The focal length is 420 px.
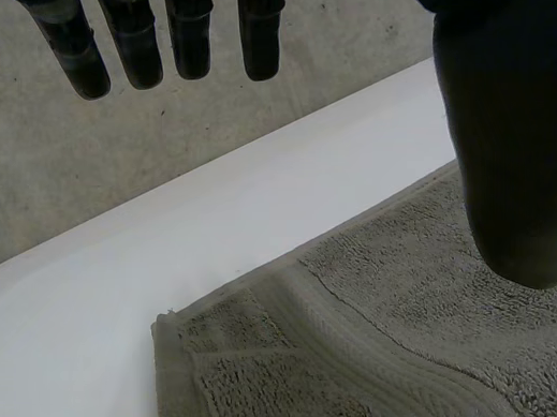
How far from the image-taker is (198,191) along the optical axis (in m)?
0.570

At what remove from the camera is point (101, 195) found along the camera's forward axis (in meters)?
0.641

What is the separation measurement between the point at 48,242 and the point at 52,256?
84 mm

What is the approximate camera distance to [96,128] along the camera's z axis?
2.008ft

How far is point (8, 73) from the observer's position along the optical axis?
0.554 meters

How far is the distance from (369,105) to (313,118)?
9.4cm

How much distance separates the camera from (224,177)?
0.587 meters

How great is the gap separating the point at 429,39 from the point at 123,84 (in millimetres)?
546

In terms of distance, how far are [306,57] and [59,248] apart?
18.86 inches

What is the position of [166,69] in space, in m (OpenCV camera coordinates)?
(-0.167, -0.209, 0.623)

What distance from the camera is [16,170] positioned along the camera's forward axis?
0.591m

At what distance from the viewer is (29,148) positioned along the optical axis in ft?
1.932

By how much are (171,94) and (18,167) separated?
24.2 centimetres

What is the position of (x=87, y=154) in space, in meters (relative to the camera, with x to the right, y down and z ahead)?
(-0.284, -0.080, 0.618)

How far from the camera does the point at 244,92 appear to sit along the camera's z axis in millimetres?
677

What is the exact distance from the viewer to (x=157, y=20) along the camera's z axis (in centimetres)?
60.0

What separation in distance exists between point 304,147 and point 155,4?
296 mm

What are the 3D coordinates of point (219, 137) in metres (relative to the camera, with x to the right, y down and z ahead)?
(-0.096, -0.115, 0.682)
